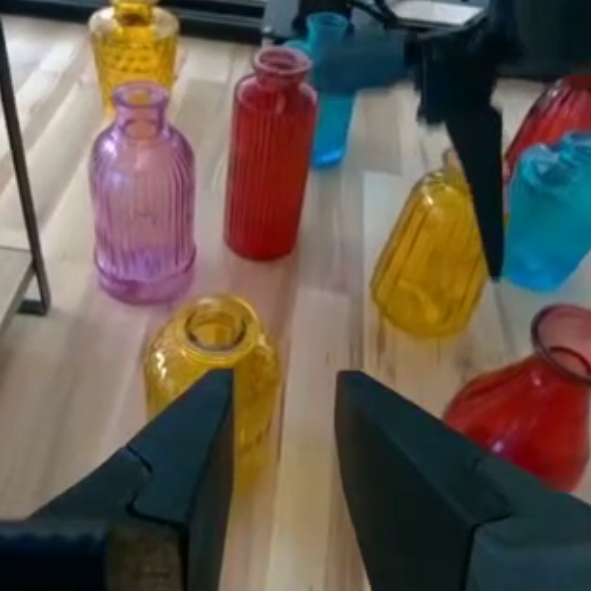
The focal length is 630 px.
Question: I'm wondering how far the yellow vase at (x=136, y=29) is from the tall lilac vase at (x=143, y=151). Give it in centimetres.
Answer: 20.7 centimetres

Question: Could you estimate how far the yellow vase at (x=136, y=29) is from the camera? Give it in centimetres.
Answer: 49.3 centimetres

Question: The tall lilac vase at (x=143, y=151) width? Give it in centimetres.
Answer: 5.7 centimetres

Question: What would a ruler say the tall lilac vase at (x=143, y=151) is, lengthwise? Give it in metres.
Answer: 0.129 metres

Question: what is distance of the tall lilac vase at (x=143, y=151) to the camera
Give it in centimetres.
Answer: 33.6 centimetres

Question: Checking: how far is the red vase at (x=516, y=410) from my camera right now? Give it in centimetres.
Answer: 28.0 centimetres

